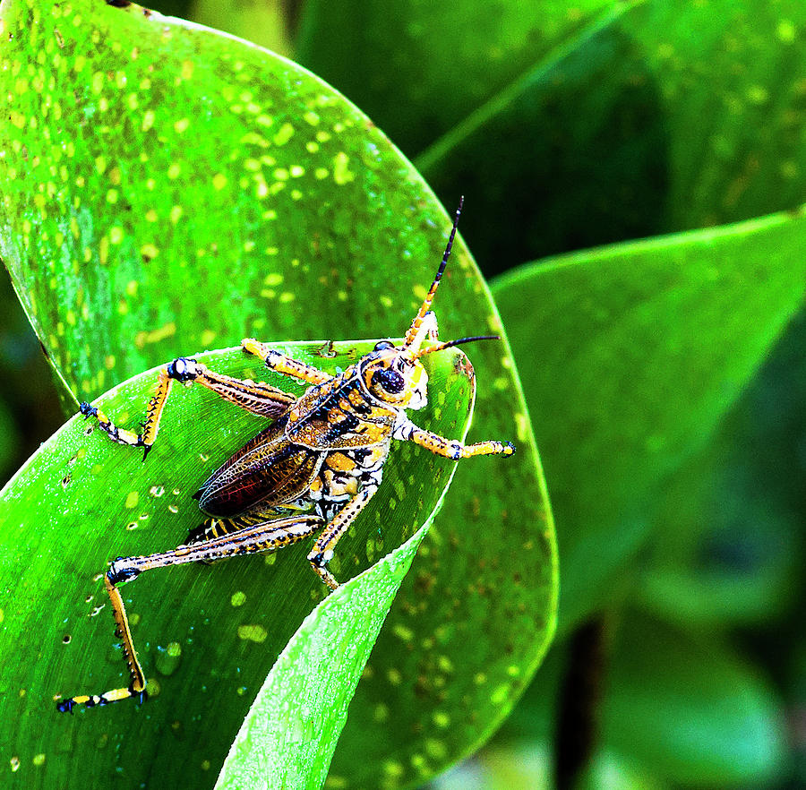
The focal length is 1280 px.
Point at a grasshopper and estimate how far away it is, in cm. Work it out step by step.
Position in the image: (289, 459)
Edges: (56, 706), (461, 208)
Span in pixels = √((461 − 56)² + (706 − 208)²) = 642 px
Actual span ≈ 9.0 cm
Distance from the camera = focal length × actual span ÷ span in pixels = 1280 × 9.0 ÷ 642 = 17.9 cm
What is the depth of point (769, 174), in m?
0.207
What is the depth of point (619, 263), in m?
0.170
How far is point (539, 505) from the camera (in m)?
0.161
